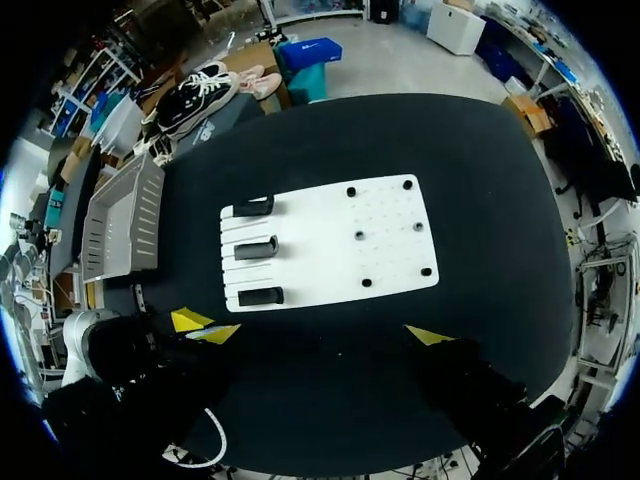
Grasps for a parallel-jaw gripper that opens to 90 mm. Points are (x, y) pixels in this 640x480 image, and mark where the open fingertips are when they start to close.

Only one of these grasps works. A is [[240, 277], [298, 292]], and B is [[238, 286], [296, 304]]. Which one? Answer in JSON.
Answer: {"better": "B", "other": "slips"}

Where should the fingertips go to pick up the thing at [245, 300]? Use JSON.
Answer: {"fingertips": [[264, 279], [268, 311]]}

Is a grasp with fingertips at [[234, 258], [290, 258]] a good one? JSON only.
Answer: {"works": true}

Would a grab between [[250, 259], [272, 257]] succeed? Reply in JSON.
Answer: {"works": false, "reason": "too_narrow"}

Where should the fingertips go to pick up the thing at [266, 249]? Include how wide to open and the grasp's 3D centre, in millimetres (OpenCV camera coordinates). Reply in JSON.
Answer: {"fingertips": [[260, 236], [264, 266]], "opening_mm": 42, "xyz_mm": [-84, 0, 275]}

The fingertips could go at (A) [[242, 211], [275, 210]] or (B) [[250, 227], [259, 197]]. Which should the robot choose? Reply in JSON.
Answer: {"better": "B", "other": "too_narrow"}

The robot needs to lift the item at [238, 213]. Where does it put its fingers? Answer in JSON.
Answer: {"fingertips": [[258, 196], [258, 224]]}

